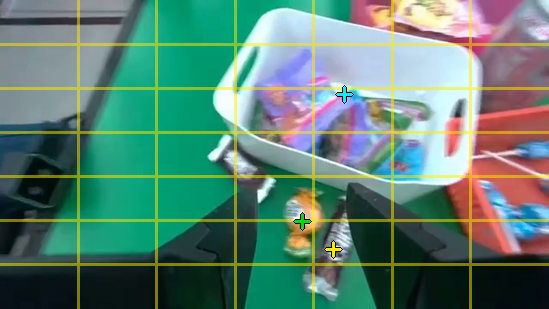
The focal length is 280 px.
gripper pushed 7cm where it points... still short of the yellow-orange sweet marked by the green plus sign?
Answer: Yes.
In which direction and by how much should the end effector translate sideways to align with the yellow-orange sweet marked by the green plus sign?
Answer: Right 1.5cm.
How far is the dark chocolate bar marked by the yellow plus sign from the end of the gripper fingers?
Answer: 14.3cm.
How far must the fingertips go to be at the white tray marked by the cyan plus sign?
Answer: 16.3cm.
